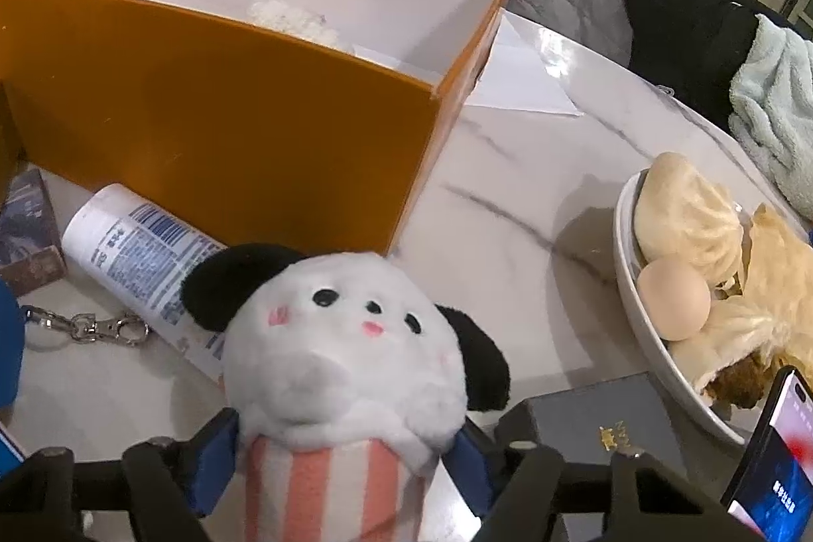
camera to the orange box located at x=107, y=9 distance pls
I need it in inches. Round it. 5 in
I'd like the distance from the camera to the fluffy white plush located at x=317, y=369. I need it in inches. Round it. 5 in
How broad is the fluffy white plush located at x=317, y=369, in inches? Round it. 3 in
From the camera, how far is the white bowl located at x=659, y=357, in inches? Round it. 8 in
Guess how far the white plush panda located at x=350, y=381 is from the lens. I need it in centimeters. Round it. 12 cm
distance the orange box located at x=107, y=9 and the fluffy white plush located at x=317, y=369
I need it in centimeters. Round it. 14 cm
